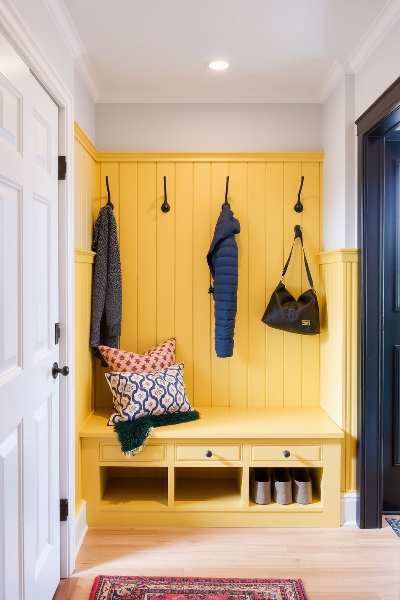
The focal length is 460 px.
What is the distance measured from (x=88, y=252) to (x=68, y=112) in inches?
30.4

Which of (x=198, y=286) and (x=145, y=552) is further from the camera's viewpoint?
(x=198, y=286)

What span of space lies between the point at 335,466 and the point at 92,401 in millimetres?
1494

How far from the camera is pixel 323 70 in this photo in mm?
2607

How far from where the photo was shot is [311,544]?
2.37m

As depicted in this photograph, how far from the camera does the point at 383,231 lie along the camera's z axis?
8.11 feet

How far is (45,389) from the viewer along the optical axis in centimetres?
186

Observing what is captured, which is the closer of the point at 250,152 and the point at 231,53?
the point at 231,53

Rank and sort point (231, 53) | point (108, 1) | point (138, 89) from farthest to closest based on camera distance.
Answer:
point (138, 89), point (231, 53), point (108, 1)

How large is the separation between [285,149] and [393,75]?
0.96 m

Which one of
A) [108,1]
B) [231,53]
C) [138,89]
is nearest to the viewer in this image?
[108,1]

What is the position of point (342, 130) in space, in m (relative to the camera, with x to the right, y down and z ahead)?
(0.81, -0.96, 2.62)

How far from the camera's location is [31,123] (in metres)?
1.67

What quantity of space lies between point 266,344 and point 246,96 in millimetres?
1579

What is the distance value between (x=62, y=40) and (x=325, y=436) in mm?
2365

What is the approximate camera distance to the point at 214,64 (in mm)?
2500

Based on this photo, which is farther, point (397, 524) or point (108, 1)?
point (397, 524)

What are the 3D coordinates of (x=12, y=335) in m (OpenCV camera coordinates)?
(-0.62, 0.12, 1.51)

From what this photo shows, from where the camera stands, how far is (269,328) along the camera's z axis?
298 cm

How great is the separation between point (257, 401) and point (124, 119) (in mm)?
2010

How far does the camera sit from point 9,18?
4.57 ft

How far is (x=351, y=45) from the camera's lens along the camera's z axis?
91.6 inches

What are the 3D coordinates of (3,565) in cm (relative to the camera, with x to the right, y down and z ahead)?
(-61, 82, 141)
